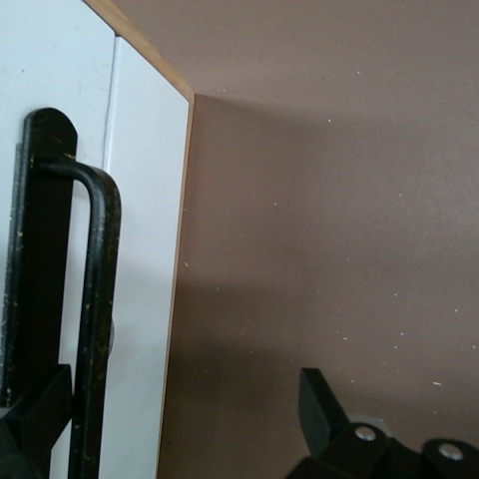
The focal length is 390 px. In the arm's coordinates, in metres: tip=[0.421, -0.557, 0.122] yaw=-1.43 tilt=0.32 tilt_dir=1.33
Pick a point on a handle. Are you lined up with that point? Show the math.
Handle: at (98, 298)
Spot straight below the gripper: (249, 331)
Gap right in the picture ≈ -0.023 m
Gap up in the picture ≈ 0.042 m
Picture right, in the arm's axes = (cos(yaw), sin(yaw)) = (cos(-1.43), sin(-1.43)) = (0.140, -0.990)
Picture up, in the arm's axes = (-sin(yaw), cos(yaw)) = (0.990, 0.140)
Move = gap right × picture right + gap up × picture up = -0.023 × (0.140, -0.990) + 0.042 × (0.990, 0.140) = (0.038, 0.029) m
Target = tip + move = (0.421, -0.557) + (0.038, 0.029) = (0.459, -0.528) m
Distance to move = √(0.038² + 0.029²) = 0.048 m
Lined up (within 0.02 m)? 0.048 ≥ 0.02, so no
